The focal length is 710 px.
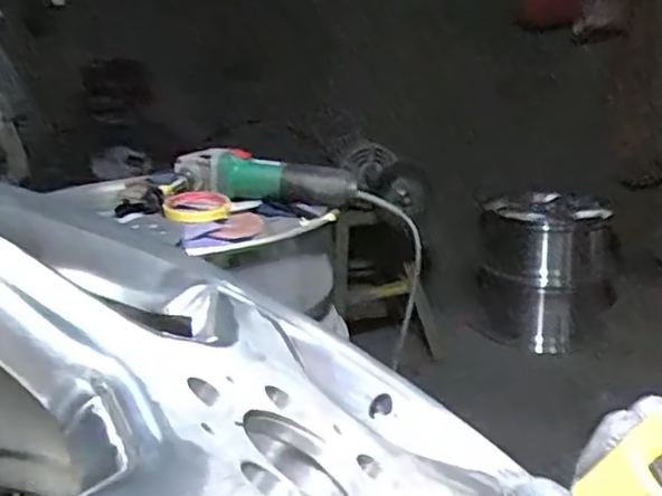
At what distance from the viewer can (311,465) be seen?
38.8 centimetres

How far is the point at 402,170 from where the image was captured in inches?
74.94

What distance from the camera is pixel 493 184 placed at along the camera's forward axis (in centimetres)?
226.8

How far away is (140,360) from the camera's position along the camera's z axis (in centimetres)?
35.2

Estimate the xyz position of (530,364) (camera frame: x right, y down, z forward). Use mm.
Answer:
(728, 426, 2593)

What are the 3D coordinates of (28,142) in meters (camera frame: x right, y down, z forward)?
(-0.758, -0.265, 1.782)

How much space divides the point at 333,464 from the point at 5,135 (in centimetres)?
111.8

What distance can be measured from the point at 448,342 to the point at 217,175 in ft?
5.55

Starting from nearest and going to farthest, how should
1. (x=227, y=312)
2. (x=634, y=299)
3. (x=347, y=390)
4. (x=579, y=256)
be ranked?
1. (x=227, y=312)
2. (x=347, y=390)
3. (x=579, y=256)
4. (x=634, y=299)

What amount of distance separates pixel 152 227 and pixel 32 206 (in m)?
0.43

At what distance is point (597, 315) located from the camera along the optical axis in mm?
2502

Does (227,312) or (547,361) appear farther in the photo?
(547,361)

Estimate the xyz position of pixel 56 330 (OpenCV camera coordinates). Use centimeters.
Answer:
(-12.2, 3.7, 31.6)

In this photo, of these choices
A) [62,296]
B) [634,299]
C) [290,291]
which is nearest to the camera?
[62,296]

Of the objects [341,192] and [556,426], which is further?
[556,426]

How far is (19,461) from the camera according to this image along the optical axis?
537 millimetres

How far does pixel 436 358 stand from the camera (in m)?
2.52

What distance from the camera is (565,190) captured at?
2331mm

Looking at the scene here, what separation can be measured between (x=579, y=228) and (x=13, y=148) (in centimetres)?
165.7

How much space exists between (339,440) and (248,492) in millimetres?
129

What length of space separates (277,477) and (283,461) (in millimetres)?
71

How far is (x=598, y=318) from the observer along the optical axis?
8.233 ft

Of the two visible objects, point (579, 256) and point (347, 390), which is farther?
point (579, 256)
